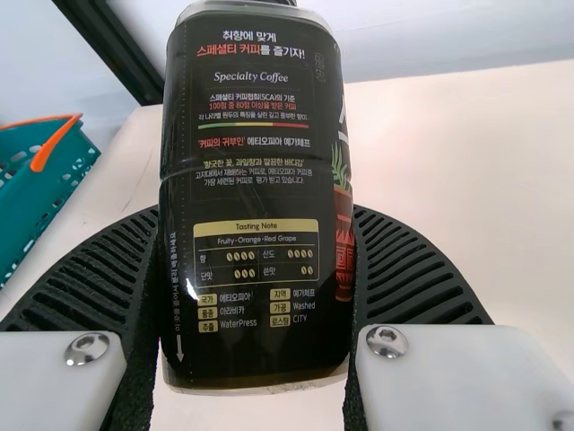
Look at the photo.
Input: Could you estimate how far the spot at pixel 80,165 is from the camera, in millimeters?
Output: 525 millimeters.
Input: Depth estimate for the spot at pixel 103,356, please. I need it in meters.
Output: 0.060 meters.
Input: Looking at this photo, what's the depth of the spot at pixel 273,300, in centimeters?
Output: 8.6 centimeters.
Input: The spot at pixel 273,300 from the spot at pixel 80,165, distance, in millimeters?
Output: 546 millimeters.
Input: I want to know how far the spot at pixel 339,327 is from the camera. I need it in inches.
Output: 3.6 inches.
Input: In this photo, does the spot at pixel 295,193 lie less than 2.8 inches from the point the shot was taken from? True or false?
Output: False.
